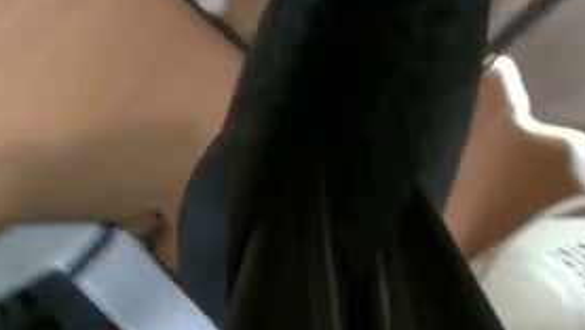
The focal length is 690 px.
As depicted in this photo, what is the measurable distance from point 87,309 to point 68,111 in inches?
17.94

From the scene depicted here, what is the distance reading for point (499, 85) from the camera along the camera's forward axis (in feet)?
4.68

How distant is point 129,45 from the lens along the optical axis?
1.35 m

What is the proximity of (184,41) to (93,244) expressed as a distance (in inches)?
20.26

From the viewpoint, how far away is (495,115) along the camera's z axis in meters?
1.42

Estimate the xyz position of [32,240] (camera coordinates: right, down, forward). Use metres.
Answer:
(-0.382, 0.111, 1.016)

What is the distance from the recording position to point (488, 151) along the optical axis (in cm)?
140.0

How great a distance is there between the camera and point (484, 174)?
1.39 meters

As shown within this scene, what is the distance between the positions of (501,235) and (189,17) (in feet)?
2.47

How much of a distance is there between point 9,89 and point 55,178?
7.59 inches

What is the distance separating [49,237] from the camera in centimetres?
101.8

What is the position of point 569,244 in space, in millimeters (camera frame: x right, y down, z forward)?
(483, 138, 1206)

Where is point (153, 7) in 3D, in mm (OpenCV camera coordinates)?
(-273, -310, 1375)

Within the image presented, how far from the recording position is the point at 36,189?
128.1 centimetres

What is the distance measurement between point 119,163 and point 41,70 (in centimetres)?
23.4

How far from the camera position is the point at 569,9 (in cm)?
114.4

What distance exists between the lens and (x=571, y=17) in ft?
3.85
